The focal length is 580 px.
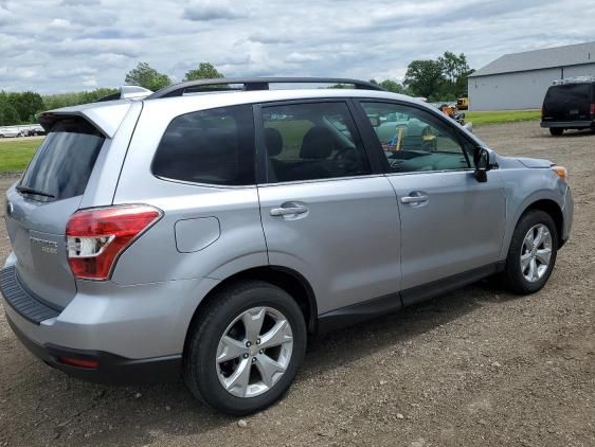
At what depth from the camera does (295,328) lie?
3.44 m

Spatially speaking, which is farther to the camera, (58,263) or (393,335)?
(393,335)

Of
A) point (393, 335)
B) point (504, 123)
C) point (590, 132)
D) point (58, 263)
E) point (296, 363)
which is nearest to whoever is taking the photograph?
point (58, 263)

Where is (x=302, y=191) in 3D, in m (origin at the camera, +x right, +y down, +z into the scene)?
(0.03, -0.19, 3.44)

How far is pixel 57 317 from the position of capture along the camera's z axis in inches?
115

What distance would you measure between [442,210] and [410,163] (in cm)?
40

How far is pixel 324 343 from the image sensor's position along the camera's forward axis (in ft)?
14.2

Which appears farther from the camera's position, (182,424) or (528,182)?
(528,182)

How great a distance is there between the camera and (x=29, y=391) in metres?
3.78

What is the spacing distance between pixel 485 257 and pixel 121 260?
2953mm

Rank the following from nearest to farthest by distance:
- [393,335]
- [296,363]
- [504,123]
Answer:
[296,363] → [393,335] → [504,123]

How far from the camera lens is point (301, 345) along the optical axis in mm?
3494

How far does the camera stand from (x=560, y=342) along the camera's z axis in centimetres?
413

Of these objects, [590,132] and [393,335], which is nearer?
[393,335]

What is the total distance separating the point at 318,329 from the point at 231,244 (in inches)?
35.9

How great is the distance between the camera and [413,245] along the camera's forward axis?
4.02 metres

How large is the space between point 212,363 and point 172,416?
1.89 ft

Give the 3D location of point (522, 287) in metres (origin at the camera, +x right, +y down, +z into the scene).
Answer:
(1.91, 0.54, 4.99)

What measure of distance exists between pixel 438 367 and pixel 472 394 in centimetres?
40

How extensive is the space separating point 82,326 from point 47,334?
282 mm

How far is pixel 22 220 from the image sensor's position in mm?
3274

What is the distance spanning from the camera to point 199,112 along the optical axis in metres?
3.25

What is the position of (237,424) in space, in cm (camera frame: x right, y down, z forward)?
(-34, 114, 330)
